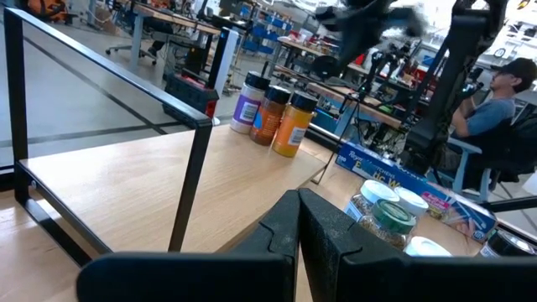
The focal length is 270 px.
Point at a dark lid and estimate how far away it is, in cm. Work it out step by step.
Location: (254, 80)
Opposite edges: (247, 76), (269, 85)
Size in the image = √((269 - 247)² + (85 - 76)²) = 24 px
Physical size ≈ 4.1 cm
Depth = focal length · physical size / size in the image = 270 · 4.1 / 24 = 46.1 cm
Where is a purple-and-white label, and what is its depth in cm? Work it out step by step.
Location: (247, 105)
Opposite edges: (241, 122), (250, 99)
Size in the image = √((250 - 241)² + (122 - 99)²) = 25 px
Physical size ≈ 4.6 cm
Depth = focal length · physical size / size in the image = 270 · 4.6 / 25 = 49.7 cm
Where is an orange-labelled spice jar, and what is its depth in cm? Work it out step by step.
Location: (271, 110)
Opposite edges: (258, 143), (279, 87)
Size in the image = √((279 - 258)² + (143 - 87)²) = 60 px
Physical size ≈ 10.5 cm
Depth = focal length · physical size / size in the image = 270 · 10.5 / 60 = 47.2 cm
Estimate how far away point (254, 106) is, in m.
0.488
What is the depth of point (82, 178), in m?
0.264
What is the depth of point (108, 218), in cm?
23.2
